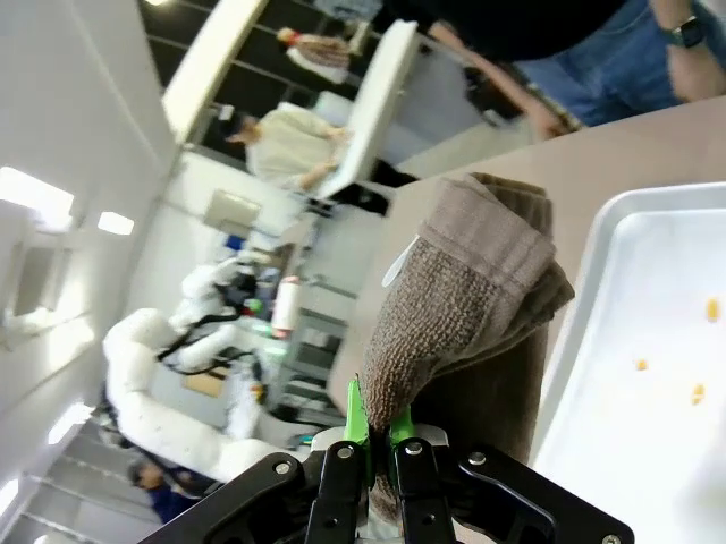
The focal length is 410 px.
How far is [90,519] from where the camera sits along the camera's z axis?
2.68m

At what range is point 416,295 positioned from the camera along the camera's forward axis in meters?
0.11

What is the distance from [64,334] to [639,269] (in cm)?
402.5

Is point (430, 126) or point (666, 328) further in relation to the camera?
point (430, 126)

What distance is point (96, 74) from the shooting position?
213.6 cm

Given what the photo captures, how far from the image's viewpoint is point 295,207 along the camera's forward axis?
5.69 m

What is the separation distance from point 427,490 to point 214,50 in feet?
19.51

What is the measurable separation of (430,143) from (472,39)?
9.616 ft

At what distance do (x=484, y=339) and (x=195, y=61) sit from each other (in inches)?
231.29

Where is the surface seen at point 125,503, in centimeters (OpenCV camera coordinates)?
(-226.0, 213.1, 309.6)

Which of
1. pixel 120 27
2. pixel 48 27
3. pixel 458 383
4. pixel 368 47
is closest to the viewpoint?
pixel 458 383

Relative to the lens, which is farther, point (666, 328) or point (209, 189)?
point (209, 189)

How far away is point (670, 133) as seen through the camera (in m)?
0.36

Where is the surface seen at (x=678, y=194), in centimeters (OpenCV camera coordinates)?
(31.5, -8.6, 32.4)

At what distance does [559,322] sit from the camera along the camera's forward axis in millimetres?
460

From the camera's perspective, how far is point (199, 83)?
187.26 inches

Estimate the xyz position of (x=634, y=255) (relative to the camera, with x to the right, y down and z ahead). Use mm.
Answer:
(291, -26, 379)

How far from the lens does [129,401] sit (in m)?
0.80

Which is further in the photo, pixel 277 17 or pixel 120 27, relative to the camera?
pixel 277 17

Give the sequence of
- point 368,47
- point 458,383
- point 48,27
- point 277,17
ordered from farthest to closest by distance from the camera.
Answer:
point 277,17
point 368,47
point 48,27
point 458,383

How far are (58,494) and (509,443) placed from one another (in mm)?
4265

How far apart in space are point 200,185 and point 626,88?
5.57 meters

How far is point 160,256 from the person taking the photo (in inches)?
204.09
